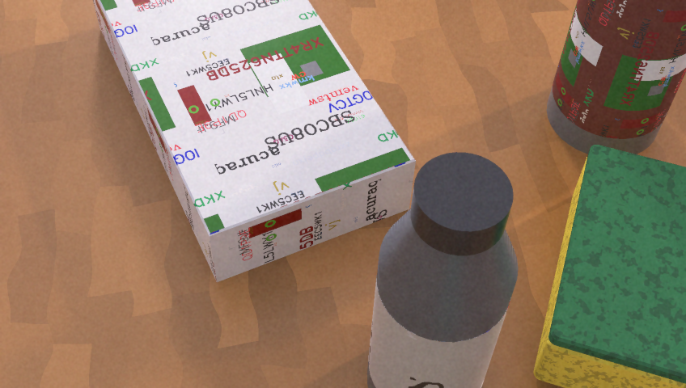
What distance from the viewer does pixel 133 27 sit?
44.7cm

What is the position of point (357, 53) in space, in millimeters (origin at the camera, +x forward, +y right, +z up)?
(493, 8, 75)

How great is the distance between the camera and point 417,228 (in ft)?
0.918

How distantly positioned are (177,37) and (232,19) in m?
0.029

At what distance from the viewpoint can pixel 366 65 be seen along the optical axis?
488 millimetres

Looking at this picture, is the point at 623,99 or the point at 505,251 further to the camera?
the point at 623,99

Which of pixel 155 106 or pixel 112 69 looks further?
pixel 112 69

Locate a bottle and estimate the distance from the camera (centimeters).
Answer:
[444,278], 28.5 centimeters

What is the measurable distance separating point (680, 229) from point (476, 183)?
0.146m

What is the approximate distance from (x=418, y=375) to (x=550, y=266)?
0.115 meters

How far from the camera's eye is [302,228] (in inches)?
15.83

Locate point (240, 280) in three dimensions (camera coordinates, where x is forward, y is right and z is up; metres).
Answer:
(0.406, -0.045, -0.038)

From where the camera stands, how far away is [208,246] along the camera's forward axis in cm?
39.0

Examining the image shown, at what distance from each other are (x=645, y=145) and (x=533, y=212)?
72 millimetres

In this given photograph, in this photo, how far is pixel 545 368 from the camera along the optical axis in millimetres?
369

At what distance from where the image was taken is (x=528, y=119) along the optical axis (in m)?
0.468

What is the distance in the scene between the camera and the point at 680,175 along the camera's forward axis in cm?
39.9

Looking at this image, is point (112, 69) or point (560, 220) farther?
point (112, 69)
